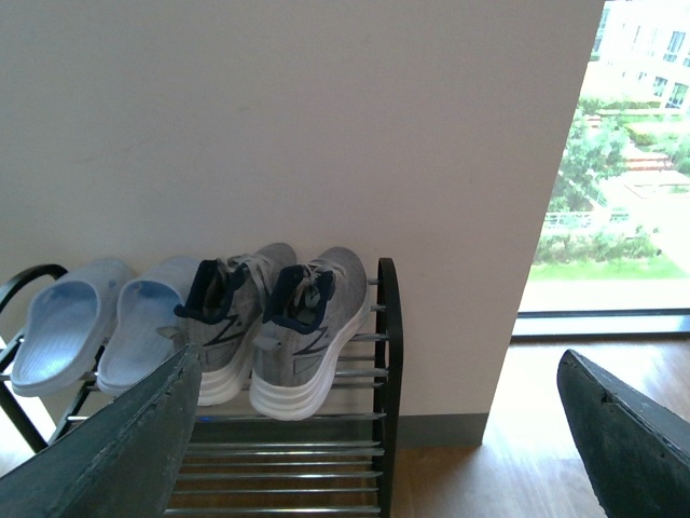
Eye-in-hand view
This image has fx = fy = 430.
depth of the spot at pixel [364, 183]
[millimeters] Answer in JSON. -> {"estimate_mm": 604}
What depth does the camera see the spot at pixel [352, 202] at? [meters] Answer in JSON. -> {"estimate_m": 0.618}
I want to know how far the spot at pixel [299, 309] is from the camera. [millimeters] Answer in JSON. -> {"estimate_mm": 467}
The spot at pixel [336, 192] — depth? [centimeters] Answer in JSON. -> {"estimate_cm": 61.1}
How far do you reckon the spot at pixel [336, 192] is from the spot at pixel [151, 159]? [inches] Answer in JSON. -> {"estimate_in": 10.2}
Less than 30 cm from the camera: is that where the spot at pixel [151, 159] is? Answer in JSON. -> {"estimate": false}
